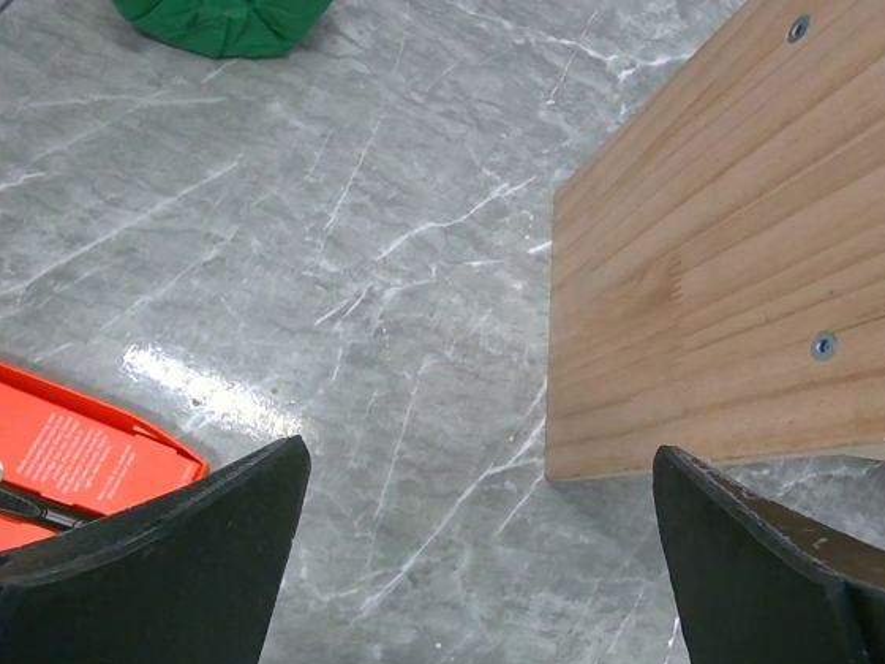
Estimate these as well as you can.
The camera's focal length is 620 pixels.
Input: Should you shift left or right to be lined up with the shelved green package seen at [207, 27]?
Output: Left
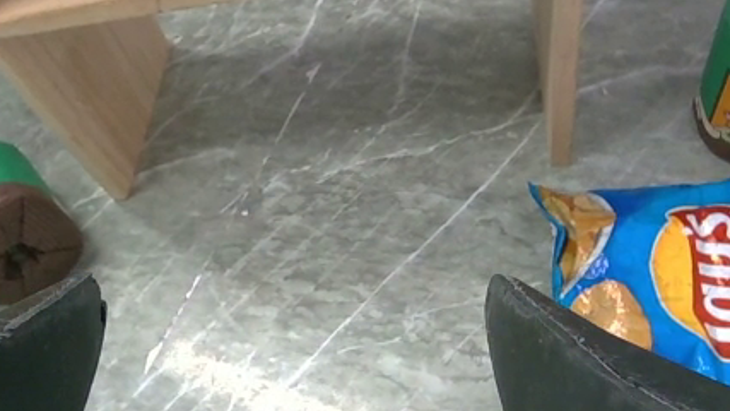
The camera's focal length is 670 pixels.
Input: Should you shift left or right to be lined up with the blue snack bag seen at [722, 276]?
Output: Right
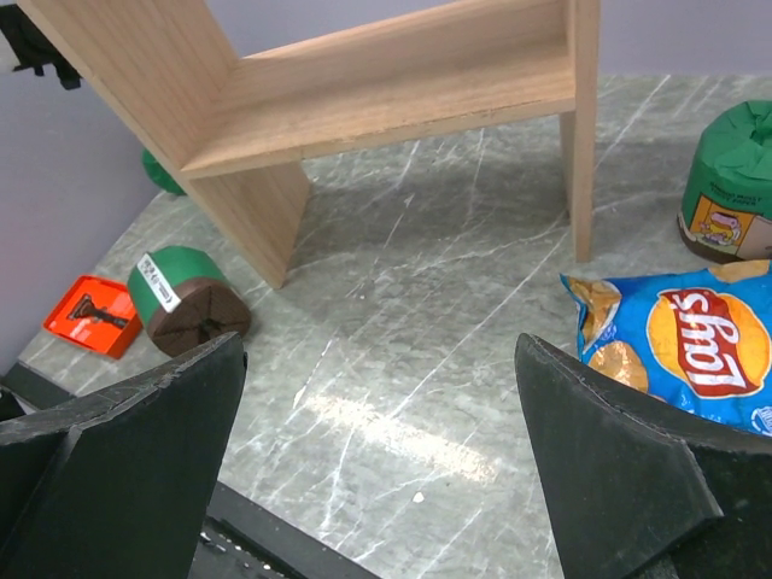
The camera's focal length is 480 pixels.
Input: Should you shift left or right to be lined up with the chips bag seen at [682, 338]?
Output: Right
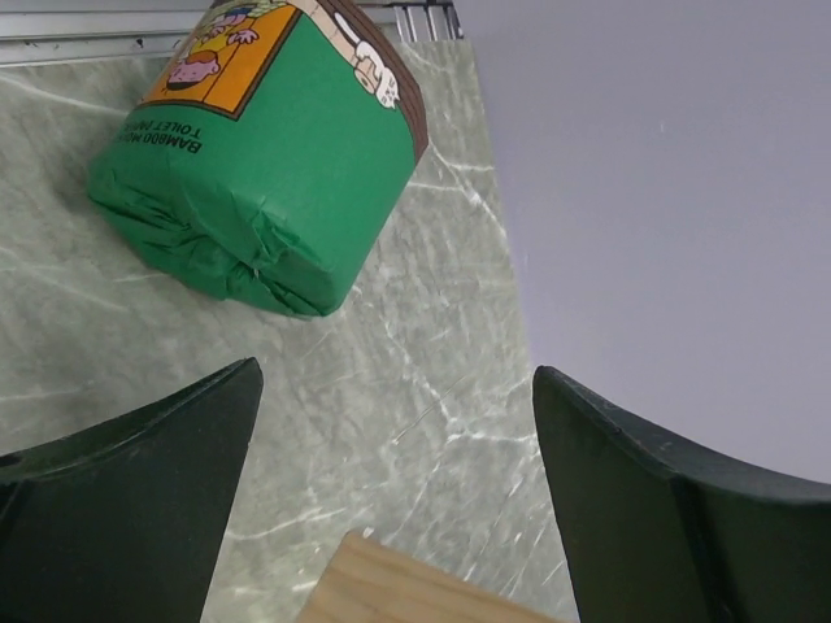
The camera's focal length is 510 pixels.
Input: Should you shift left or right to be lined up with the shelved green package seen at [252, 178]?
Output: Left
